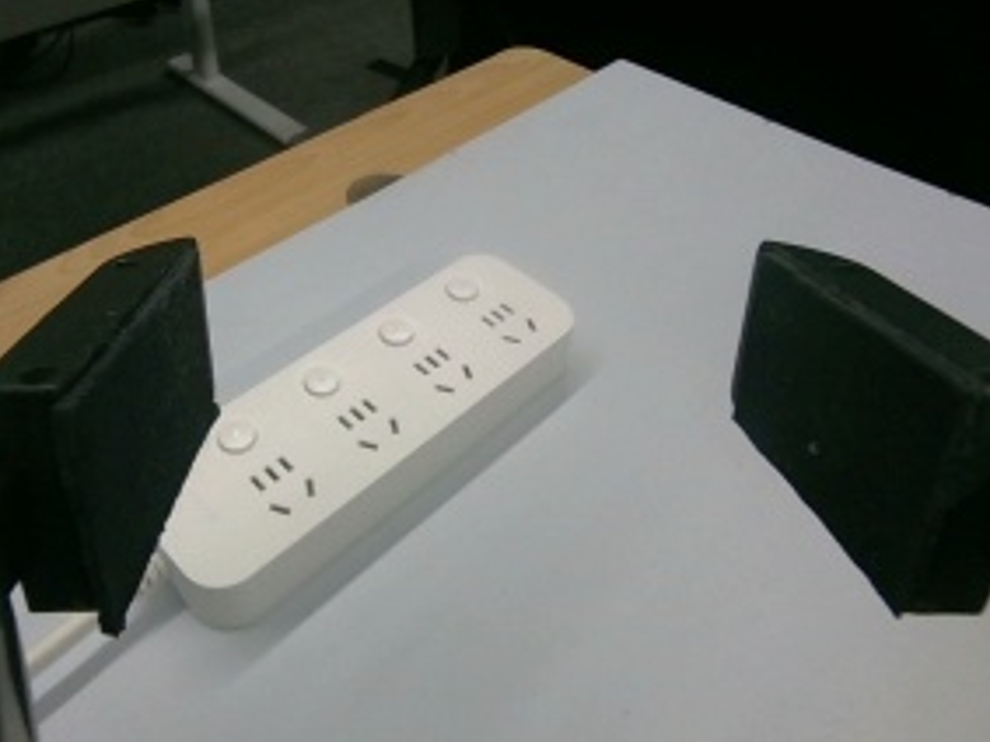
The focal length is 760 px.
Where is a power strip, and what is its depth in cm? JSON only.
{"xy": [379, 428], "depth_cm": 30.0}
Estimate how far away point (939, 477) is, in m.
0.075
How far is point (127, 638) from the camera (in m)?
0.268
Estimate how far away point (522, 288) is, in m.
0.359
